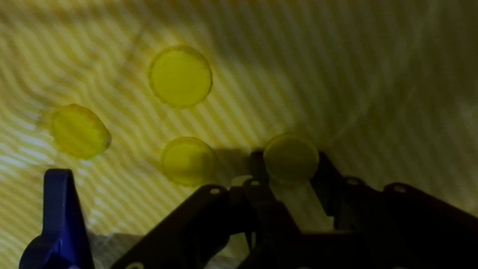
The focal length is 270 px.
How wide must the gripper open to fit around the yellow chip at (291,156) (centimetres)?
3.3 cm.
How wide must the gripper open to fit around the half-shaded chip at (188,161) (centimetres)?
3.4 cm.
